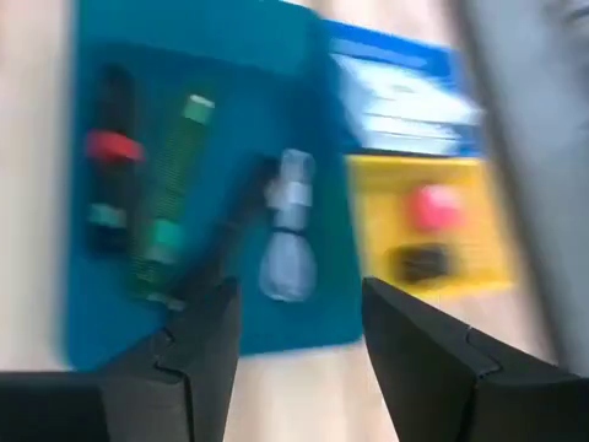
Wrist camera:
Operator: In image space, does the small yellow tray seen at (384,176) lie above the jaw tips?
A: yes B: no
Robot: A: yes
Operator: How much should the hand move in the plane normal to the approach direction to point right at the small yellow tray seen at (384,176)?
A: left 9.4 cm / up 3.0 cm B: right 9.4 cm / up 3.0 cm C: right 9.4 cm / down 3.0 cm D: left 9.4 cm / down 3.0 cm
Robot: C: right 9.4 cm / down 3.0 cm
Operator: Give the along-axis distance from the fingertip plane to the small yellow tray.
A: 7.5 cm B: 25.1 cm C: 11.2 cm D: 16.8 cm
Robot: B: 25.1 cm
